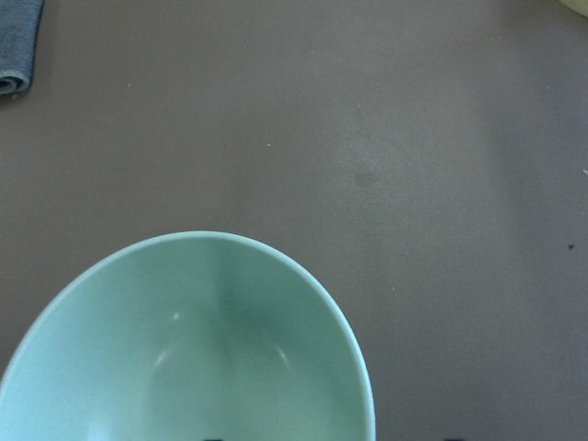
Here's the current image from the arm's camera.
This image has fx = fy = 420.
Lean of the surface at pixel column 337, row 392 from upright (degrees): 26
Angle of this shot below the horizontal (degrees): 64
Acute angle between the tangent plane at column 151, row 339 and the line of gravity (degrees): 30
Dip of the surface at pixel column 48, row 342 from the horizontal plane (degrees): 66
